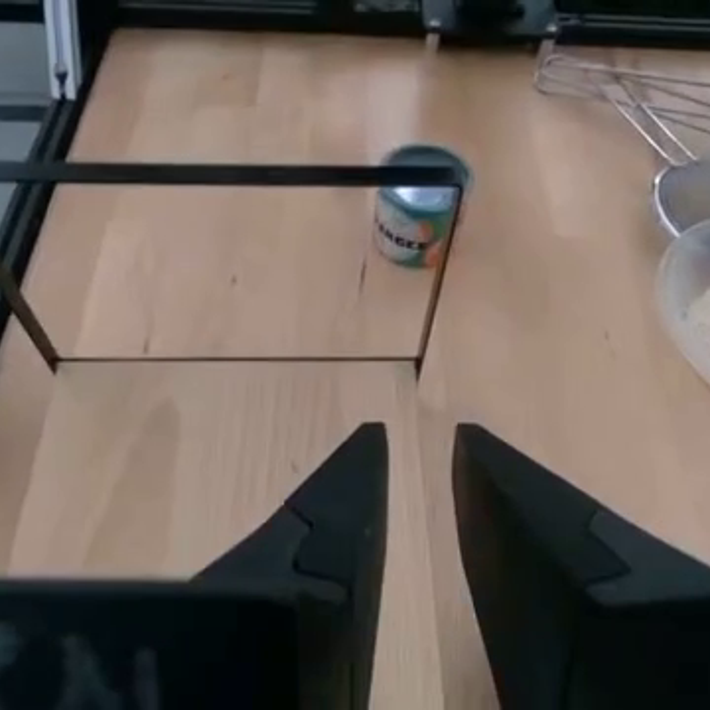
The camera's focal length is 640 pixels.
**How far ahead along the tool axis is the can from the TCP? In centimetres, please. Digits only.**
31.9

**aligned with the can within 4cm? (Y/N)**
Y

